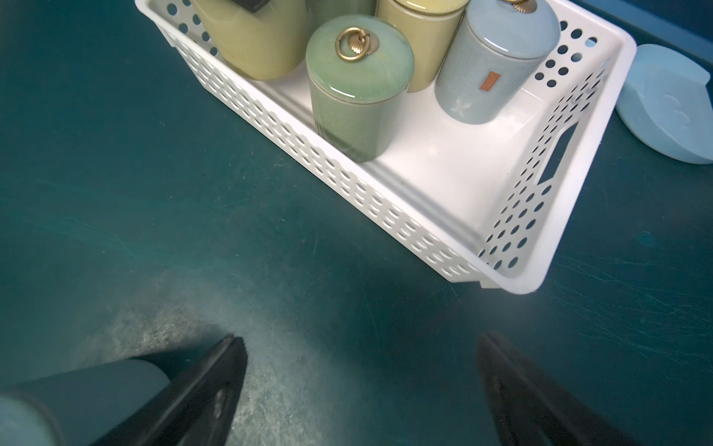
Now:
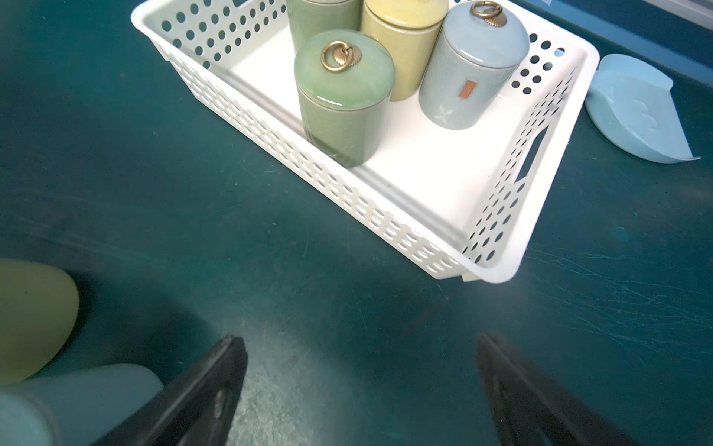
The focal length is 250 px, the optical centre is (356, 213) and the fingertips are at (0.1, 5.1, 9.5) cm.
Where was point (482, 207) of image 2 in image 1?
[500, 208]
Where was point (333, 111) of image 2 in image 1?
[346, 103]
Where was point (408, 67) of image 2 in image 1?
[426, 56]
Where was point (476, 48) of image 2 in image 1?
[501, 37]
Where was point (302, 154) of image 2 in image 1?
[313, 148]
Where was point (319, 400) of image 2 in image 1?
[328, 402]
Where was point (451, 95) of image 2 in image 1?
[471, 87]
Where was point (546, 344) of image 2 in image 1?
[562, 353]
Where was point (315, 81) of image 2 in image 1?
[328, 71]
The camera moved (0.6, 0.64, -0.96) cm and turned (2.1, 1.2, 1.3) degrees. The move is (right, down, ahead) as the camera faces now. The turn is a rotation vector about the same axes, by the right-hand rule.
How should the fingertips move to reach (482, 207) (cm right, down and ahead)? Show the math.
Same point in image 1: (500, 208)
Lens distortion: small
Without the rotation = (500, 208) rotated by (-2.1, -1.2, -1.3) degrees = (493, 214)
Parallax in x = 493 - 482 = 11 px
Pixels from centre = 493 - 356 = 137 px
Depth = (focal length * move right - pixels from centre * move ahead) / parallax = (250 * 0.6 - 137 * (-0.96)) / 11 = (150 - (-131.52)) / 11 = 281.52 / 11 = 25.6 cm
Right of the camera = (x - centre x) * depth / focal length = (482 - 356) * 25.6 / 250 = 12.9 cm
Down from the camera = (y - centre y) * depth / focal length = (207 - 213) * 25.6 / 250 = -0.6 cm
From the fingertips = (right, down, depth) - fingertips = (12.9, -0.6, 25.6) - (0.1, 5.1, 9.5) = (12.8, -5.7, 16.1) cm
Would the fingertips close on that exact spot? no
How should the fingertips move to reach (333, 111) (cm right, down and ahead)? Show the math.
Same point in image 1: (346, 103)
Lens distortion: small
Without the rotation = (346, 103) rotated by (-2.1, -1.2, -1.3) degrees = (339, 114)
Parallax in x = 339 - 333 = 6 px, too small to triangulate
Estimated depth ~ 19.2 cm
Right of the camera ~ -1.8 cm
Down from the camera ~ -7.3 cm
From the fingertips = (right, down, depth) - fingertips = (-1.8, -7.3, 19.2) - (0.1, 5.1, 9.5) = (-1.9, -12.4, 9.7) cm
Would the fingertips close on that exact spot? no
